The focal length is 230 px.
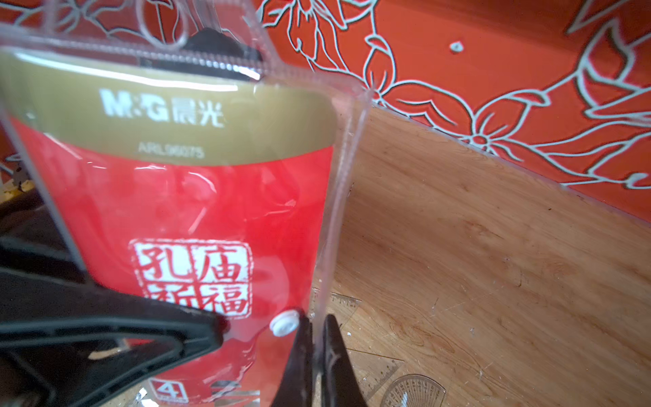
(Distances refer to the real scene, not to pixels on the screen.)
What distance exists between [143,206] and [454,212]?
41.9 cm

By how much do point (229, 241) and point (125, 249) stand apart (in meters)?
0.035

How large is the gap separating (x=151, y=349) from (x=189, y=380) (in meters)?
0.030

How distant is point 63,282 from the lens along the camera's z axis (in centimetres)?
8.5

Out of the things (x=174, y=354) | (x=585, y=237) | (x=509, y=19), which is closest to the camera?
(x=174, y=354)

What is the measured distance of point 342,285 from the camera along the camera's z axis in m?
0.327

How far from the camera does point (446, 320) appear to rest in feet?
1.006

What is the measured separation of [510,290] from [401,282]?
0.152 metres

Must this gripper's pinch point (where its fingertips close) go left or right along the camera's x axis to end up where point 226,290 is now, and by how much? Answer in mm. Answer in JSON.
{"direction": "left", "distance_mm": 37}

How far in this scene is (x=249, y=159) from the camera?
71 millimetres

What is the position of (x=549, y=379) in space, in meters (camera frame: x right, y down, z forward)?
(0.279, 0.205, 0.276)

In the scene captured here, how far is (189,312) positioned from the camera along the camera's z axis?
90 mm

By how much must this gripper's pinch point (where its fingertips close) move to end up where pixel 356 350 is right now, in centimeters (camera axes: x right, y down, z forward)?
(4.9, 13.1, 19.6)

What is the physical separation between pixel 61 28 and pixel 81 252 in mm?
619

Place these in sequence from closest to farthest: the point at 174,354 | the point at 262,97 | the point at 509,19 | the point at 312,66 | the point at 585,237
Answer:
1. the point at 262,97
2. the point at 174,354
3. the point at 509,19
4. the point at 585,237
5. the point at 312,66

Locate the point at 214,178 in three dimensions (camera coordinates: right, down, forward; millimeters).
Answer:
(-32, -6, 71)

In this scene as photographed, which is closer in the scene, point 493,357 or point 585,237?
point 493,357

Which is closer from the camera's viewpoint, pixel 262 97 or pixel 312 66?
pixel 262 97

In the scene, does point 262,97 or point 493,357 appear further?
point 493,357

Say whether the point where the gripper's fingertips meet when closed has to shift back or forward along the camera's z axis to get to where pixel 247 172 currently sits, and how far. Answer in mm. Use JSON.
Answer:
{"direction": "back", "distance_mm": 23}

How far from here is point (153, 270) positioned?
0.083 m

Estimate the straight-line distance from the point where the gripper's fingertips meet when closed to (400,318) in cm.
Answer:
26.1

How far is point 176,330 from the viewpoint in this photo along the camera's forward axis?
89 millimetres

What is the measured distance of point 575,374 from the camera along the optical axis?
278mm

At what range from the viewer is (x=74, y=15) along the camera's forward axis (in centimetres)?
43.6

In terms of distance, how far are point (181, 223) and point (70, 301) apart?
0.050m

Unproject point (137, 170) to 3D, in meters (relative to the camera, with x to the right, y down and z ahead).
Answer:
(-0.054, -0.008, 0.067)
